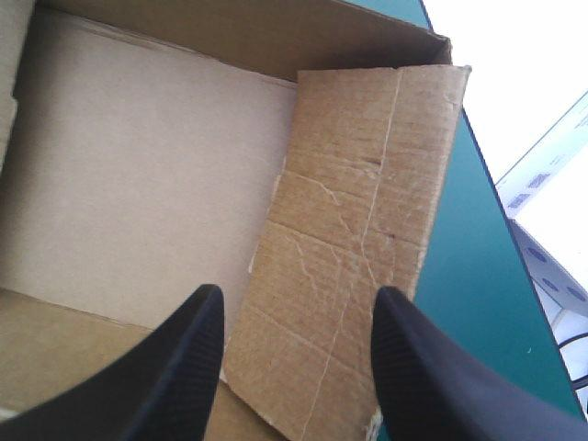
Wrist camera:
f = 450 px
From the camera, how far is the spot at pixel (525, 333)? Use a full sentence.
Seen from the camera, the spot at pixel (525, 333) lies at a depth of 11.9 inches.
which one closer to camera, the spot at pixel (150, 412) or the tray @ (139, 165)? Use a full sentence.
Between the spot at pixel (150, 412) and the tray @ (139, 165), the one closer to the camera is the spot at pixel (150, 412).
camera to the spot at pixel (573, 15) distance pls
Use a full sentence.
The camera sees the spot at pixel (573, 15) at a depth of 14.4 inches.
